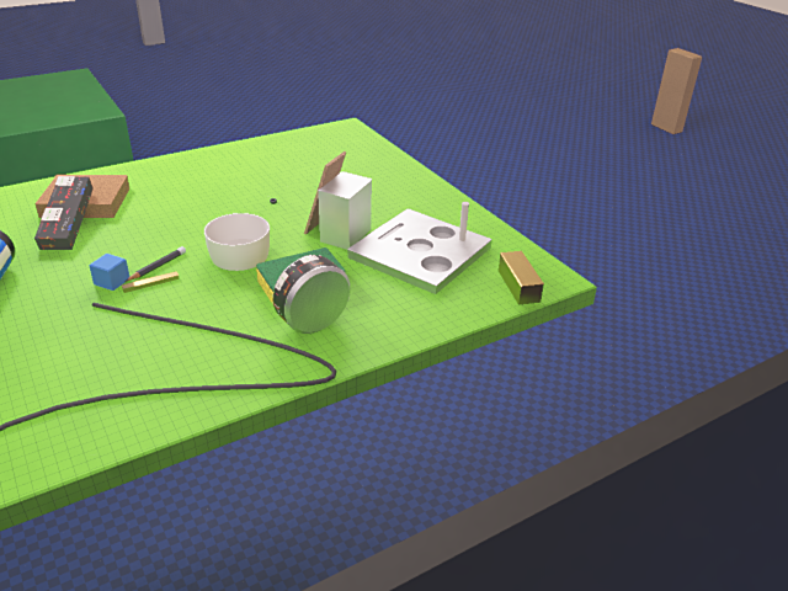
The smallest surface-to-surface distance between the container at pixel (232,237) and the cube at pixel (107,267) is 9.8 cm.
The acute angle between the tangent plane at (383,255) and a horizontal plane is 1°.
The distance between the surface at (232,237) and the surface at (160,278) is 12.3 cm.
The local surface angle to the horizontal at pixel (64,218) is 15°.
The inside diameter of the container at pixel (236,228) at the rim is 8.0 cm.
